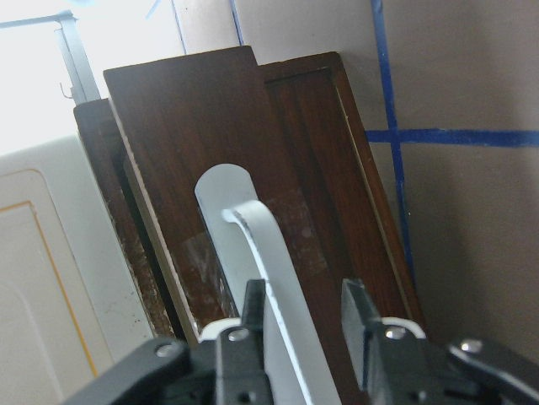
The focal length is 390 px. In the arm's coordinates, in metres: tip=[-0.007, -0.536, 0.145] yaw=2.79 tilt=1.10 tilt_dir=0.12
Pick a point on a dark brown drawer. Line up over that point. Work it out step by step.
Dark brown drawer: pixel (185, 110)
Going straight down, the gripper lands at: (531, 190)
Offset right in the image: about -0.101 m
Offset up in the image: about 0.046 m
Image right, in the arm's axes = (cos(yaw), sin(yaw)) = (cos(2.79), sin(2.79)) = (-0.939, 0.344)
Image up, in the arm's axes = (-sin(yaw), cos(yaw)) = (-0.344, -0.939)
Move = offset right * image right + offset up * image up = -0.101 * (-0.939, 0.344) + 0.046 * (-0.344, -0.939) = (0.079, -0.078) m
New position = tip + move = (-0.007, -0.536) + (0.079, -0.078) = (0.072, -0.614) m
Length of the move = sqrt(0.079^2 + (-0.078)^2) = 0.111 m
Lined up before the move (within 0.02 m)? 0.111 >= 0.02, so no
